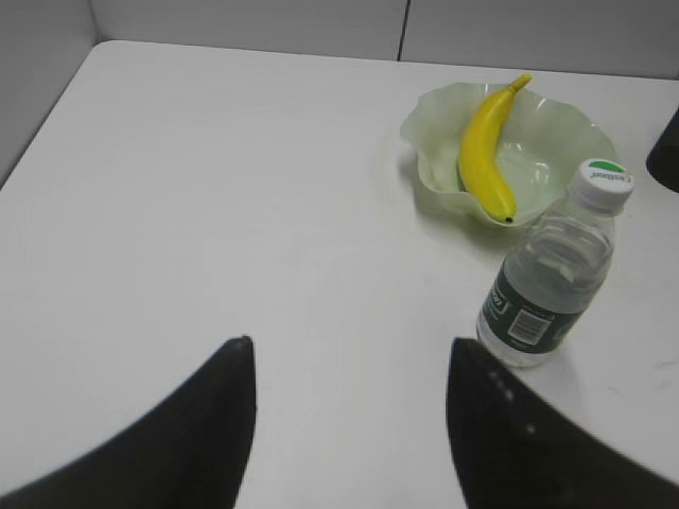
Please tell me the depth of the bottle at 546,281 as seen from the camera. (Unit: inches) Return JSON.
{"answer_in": 13.1}
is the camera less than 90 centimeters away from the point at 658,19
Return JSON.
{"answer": true}
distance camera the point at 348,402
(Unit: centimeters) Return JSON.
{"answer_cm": 37.4}
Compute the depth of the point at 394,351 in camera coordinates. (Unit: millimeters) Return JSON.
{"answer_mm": 404}
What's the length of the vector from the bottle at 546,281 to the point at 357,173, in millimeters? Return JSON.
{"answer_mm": 259}
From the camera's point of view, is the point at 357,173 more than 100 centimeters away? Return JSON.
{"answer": false}
